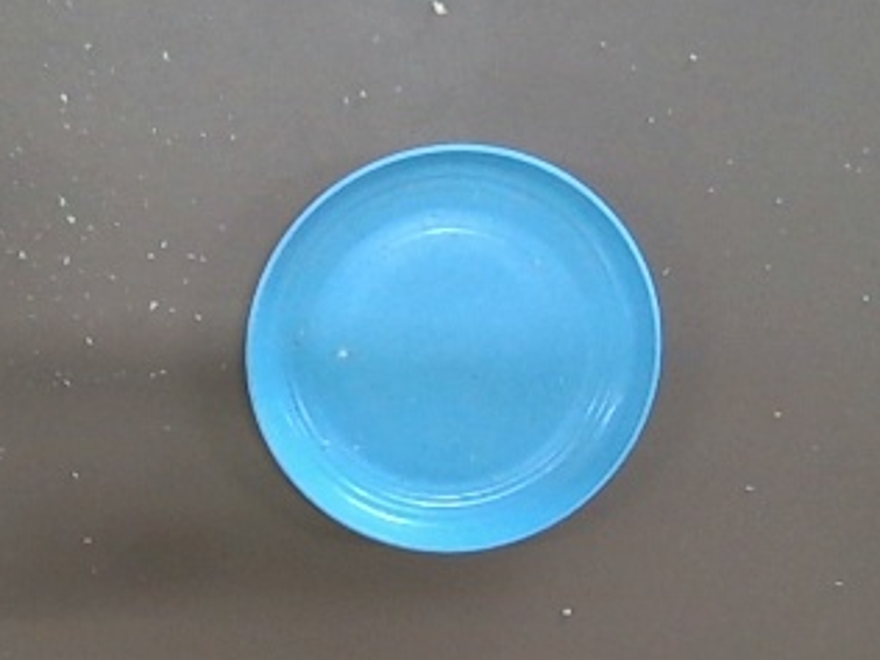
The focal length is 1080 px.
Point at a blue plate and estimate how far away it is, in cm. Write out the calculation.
Pixel: (455, 327)
Edge pixels: (246, 348), (658, 348)
Apparent size = 658 − 246 = 412 px
True size ≈ 19.7 cm
Depth = focal length × true size / apparent size = 1080 × 19.7 / 412 = 51.6 cm
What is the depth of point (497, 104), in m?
0.510
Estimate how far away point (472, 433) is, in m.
0.540
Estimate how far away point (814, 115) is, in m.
0.514
